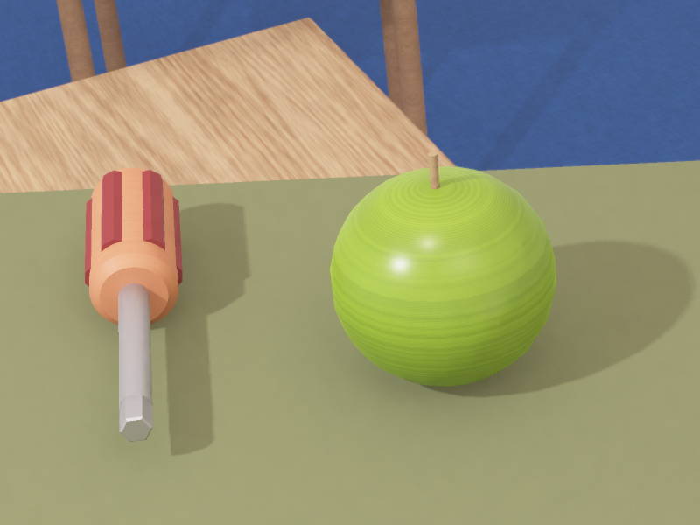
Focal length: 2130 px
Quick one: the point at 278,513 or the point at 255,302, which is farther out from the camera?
It would be the point at 255,302.

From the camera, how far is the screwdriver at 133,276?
The camera is 60.8 centimetres from the screwdriver at 133,276.

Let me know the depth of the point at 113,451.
Approximately 57.3 centimetres.

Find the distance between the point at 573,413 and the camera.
Maybe 56.8 centimetres.

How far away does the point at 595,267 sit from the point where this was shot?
Close to 62.6 centimetres.

